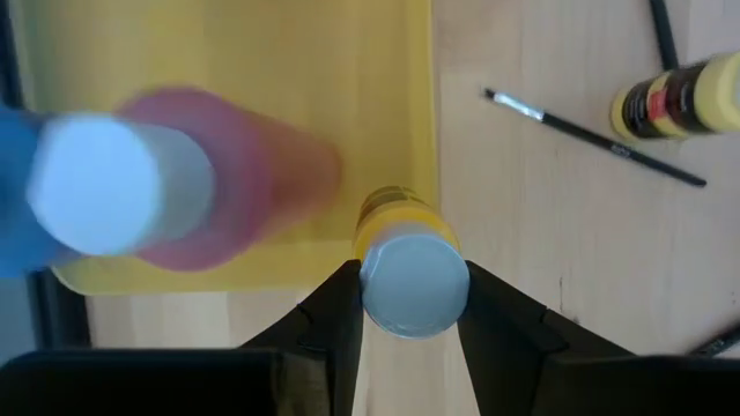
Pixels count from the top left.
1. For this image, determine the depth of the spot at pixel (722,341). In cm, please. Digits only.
22.8
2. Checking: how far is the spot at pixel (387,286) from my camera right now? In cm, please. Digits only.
8.9
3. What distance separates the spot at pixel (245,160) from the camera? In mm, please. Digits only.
95
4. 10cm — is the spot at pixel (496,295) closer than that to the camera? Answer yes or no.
yes
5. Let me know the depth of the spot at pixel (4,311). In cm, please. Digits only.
23.5
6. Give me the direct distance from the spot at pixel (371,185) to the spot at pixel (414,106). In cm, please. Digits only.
5.4
